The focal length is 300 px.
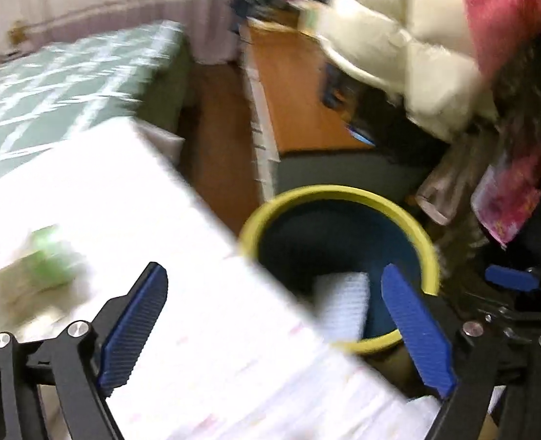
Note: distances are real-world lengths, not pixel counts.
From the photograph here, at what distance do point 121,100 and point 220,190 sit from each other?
741 mm

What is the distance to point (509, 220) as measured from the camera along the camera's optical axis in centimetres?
32.4

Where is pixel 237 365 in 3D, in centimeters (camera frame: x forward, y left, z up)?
(20.7, 2.5, -11.0)

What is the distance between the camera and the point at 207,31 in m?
2.41

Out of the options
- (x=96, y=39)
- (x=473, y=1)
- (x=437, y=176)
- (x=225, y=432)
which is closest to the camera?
(x=225, y=432)

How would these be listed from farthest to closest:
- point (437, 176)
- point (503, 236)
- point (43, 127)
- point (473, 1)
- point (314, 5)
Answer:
point (314, 5)
point (43, 127)
point (437, 176)
point (503, 236)
point (473, 1)

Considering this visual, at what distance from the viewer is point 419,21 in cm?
30.4

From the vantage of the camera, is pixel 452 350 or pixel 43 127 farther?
pixel 43 127

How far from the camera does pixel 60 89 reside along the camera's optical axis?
98.6cm

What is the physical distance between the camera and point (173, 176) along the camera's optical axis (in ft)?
1.14

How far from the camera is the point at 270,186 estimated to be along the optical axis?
0.83 meters

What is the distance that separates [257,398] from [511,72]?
415 mm

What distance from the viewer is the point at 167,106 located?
51.84 inches

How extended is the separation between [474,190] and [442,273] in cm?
19.7

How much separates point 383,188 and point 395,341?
23.89 inches

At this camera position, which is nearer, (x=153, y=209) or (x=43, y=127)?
(x=153, y=209)

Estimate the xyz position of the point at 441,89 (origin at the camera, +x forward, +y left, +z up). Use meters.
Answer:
(0.323, -0.227, 0.166)

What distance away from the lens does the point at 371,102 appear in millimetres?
640

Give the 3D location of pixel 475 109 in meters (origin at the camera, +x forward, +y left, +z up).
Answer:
(0.321, -0.282, 0.143)

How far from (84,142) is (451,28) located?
0.53 metres

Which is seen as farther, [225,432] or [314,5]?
[314,5]

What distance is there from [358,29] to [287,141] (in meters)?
0.36

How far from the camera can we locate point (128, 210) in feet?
1.01
